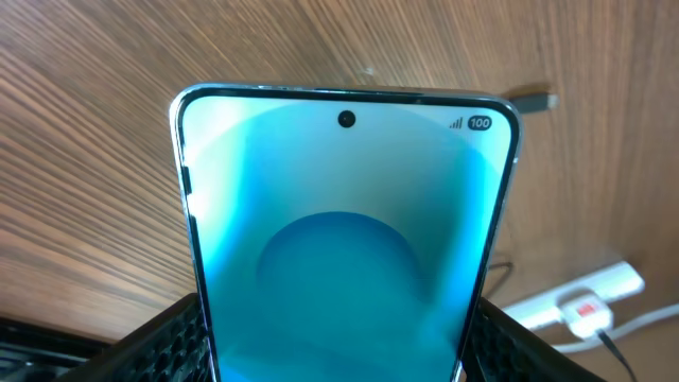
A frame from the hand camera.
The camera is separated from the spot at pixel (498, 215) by 7 cm.
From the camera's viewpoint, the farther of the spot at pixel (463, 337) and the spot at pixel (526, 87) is the spot at pixel (526, 87).
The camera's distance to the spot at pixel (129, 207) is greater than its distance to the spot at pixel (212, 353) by 13 cm.
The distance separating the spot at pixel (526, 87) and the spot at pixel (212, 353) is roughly 23 cm.
